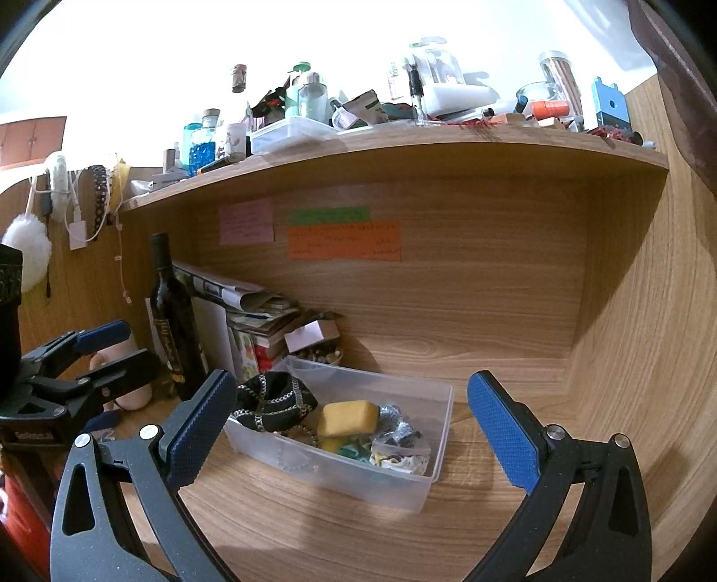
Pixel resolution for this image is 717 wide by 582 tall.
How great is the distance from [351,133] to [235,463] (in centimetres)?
39.4

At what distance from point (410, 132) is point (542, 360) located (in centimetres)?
42.4

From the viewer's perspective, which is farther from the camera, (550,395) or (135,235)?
(135,235)

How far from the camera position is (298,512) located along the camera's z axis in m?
0.225

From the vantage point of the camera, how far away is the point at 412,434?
0.859ft

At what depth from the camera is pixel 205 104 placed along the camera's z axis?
0.466 meters

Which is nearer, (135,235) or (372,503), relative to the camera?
(372,503)

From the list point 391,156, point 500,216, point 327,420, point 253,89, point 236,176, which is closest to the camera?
point 391,156

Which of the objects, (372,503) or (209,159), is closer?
(372,503)

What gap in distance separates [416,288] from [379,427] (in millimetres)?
239

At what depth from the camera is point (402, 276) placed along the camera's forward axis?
44.5 centimetres

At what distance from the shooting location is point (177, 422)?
0.069 m

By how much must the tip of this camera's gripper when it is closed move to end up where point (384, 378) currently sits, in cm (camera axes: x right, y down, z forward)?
(4.2, 7.4, 23.3)

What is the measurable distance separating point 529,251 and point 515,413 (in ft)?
1.233

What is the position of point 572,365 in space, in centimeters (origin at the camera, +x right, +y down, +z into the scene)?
(37.2, 11.6, 34.9)

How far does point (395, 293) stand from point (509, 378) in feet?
0.851

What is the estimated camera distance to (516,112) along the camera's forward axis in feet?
0.514

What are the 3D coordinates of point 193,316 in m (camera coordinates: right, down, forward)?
(-0.255, 0.032, 0.394)

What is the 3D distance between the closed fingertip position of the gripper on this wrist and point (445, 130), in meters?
0.184

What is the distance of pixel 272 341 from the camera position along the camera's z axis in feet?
1.471

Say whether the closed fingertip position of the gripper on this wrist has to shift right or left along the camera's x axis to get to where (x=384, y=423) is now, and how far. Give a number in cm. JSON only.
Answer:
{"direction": "right", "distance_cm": 3.4}

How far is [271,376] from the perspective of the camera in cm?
33.5

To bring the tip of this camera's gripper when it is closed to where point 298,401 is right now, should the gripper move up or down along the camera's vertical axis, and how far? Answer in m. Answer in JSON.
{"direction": "down", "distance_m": 0.081}

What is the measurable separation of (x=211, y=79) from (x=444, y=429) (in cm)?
83.4

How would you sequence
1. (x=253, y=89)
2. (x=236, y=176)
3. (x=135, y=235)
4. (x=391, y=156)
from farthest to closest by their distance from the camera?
(x=253, y=89)
(x=135, y=235)
(x=236, y=176)
(x=391, y=156)

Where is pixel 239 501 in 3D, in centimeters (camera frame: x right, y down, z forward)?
(-12.8, 23.2, 23.1)

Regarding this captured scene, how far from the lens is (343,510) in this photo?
23.0 centimetres
